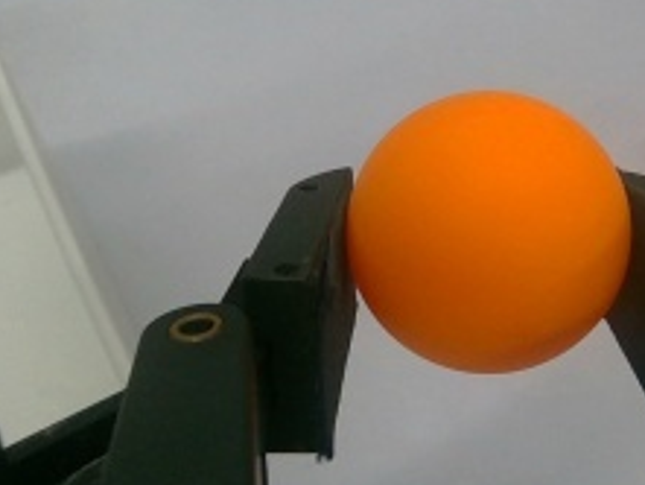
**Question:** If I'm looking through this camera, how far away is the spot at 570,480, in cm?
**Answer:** Depth: 20.3 centimetres.

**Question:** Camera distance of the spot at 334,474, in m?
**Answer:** I'd estimate 0.207 metres.

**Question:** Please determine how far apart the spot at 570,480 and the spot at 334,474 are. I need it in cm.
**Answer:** About 7.8 centimetres, straight-line.

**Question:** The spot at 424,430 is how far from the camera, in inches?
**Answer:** Its depth is about 8.4 inches.

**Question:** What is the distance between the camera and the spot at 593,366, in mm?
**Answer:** Maybe 220 millimetres.

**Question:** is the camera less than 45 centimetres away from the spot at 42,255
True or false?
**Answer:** true

